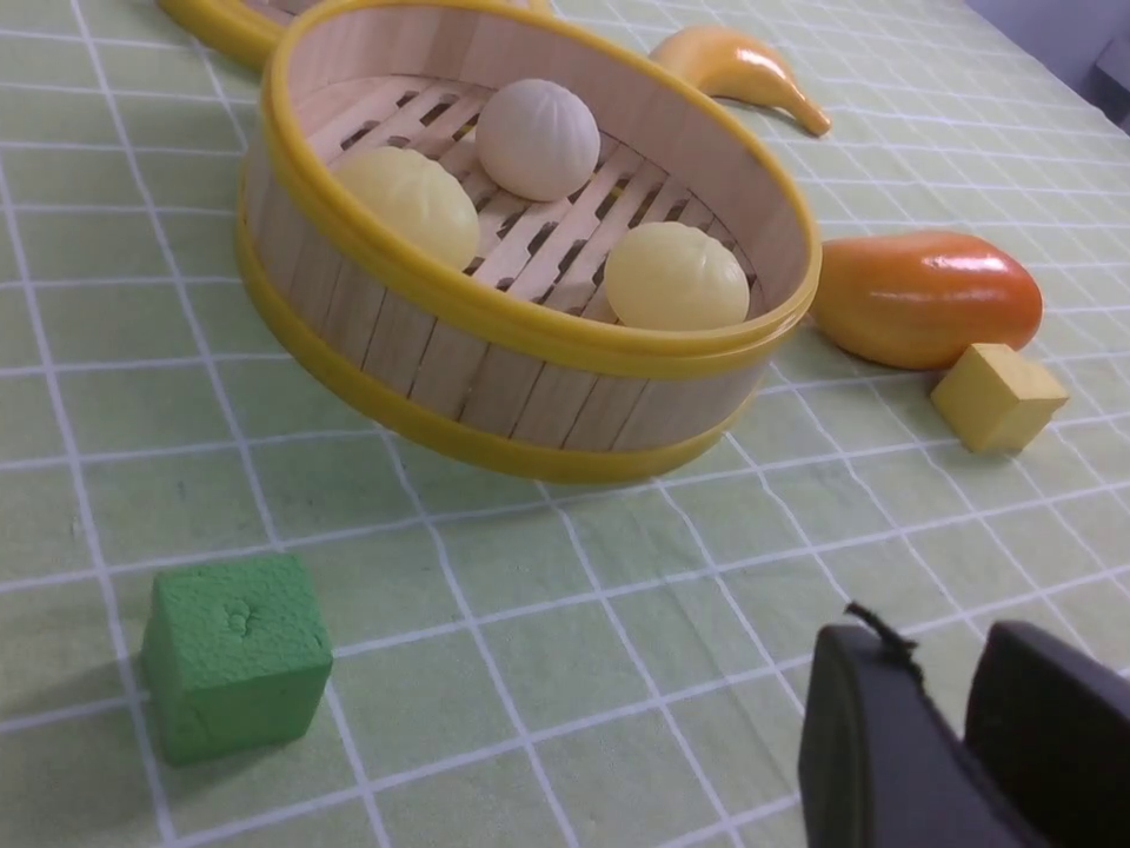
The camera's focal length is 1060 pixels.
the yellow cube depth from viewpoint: 45.0 cm
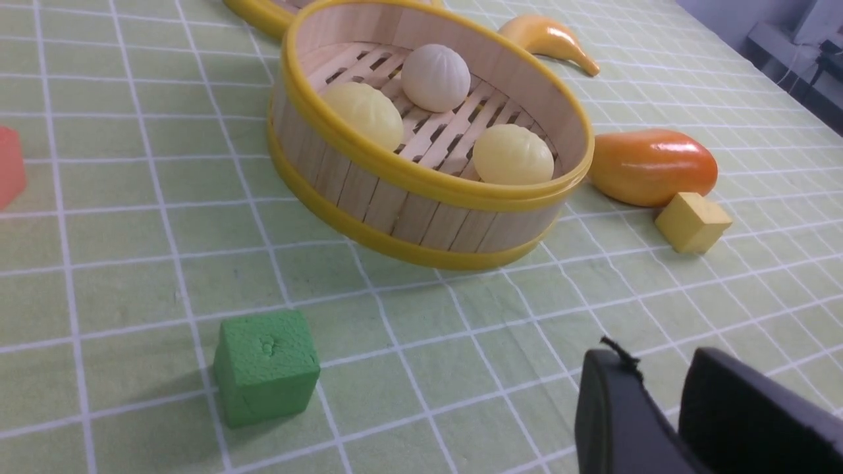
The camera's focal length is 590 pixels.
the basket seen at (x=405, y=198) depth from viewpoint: 33.0 cm
